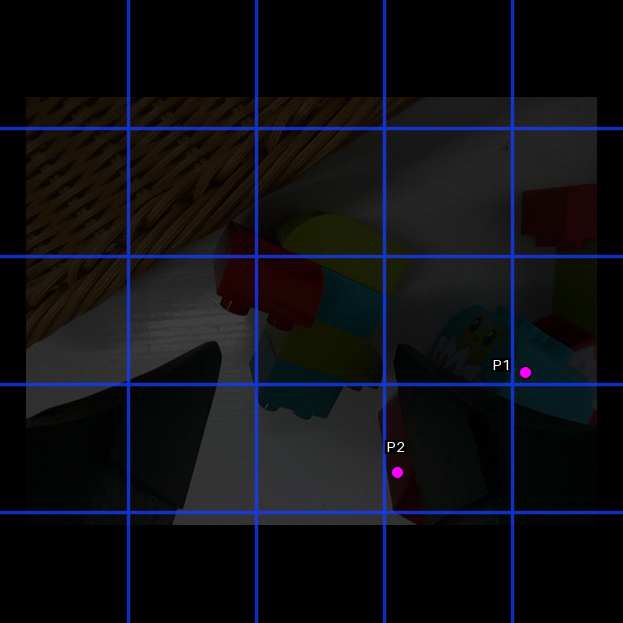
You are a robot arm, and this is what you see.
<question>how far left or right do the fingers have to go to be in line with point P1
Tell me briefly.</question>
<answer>2.8 in right, more or less.</answer>
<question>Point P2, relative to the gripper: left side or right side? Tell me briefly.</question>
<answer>Confirmed: right.</answer>
